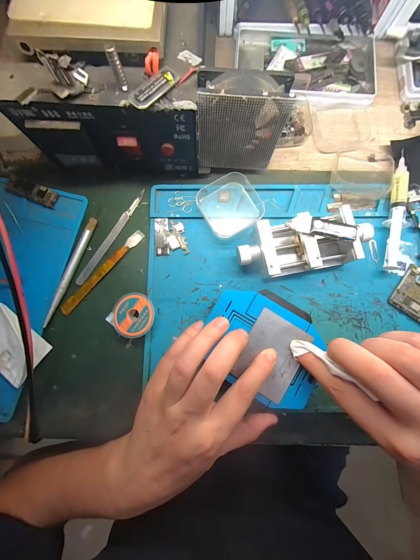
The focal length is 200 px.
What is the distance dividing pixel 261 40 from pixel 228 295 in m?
0.35

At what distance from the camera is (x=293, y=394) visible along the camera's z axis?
188 millimetres

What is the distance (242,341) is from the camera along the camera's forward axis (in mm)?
165

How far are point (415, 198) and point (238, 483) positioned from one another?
0.41m

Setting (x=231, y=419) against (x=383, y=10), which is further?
(x=383, y=10)

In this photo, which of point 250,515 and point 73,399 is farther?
point 250,515

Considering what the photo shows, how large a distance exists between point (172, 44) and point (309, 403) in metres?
0.35

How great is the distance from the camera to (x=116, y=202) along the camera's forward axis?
0.24 metres

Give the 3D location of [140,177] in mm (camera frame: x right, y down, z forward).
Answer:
(-84, -123, 244)

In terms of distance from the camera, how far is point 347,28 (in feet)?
0.81

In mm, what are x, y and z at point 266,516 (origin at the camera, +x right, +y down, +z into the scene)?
(66, 277, 239)

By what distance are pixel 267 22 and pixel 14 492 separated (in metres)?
0.62

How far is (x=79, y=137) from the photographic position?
18.2cm

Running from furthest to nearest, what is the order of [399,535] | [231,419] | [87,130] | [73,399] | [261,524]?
[399,535], [261,524], [73,399], [87,130], [231,419]

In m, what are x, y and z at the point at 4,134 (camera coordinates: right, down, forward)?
(-0.236, -0.167, 0.234)

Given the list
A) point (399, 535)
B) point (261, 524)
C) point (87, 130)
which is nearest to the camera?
point (87, 130)

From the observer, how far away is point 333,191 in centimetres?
23.6

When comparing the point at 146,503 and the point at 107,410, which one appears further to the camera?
the point at 107,410

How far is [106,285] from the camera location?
0.23 metres

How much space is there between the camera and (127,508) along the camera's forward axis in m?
0.16

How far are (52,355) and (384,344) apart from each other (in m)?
0.30

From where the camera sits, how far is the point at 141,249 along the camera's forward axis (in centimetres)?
23.0

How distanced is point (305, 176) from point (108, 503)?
1.234ft
